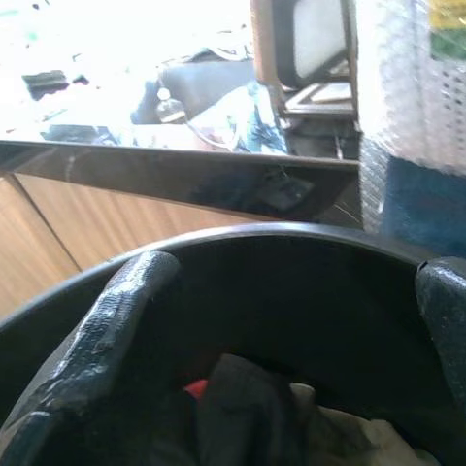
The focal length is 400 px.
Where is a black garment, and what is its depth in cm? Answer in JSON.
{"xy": [248, 426], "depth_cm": 23.0}
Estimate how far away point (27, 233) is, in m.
1.21
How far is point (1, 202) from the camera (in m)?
1.13
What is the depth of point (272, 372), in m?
0.26
